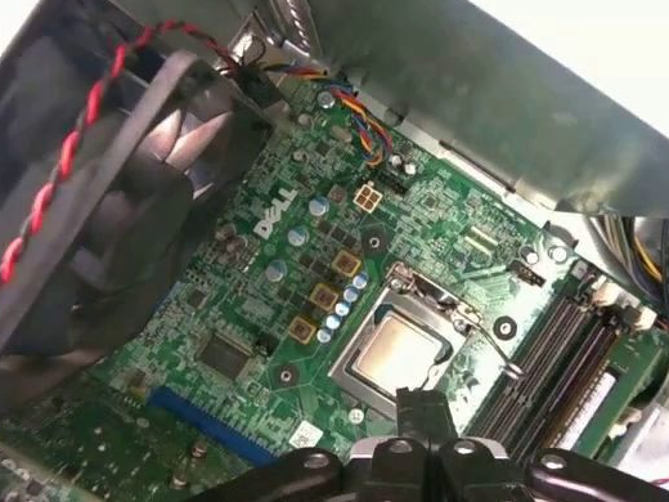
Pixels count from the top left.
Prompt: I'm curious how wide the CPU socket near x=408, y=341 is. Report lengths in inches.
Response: 1.8 inches

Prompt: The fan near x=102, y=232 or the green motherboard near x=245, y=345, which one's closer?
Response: The fan

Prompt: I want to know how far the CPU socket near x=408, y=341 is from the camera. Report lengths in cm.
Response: 23.7 centimetres

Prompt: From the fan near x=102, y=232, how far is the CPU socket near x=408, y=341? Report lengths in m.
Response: 0.150 metres

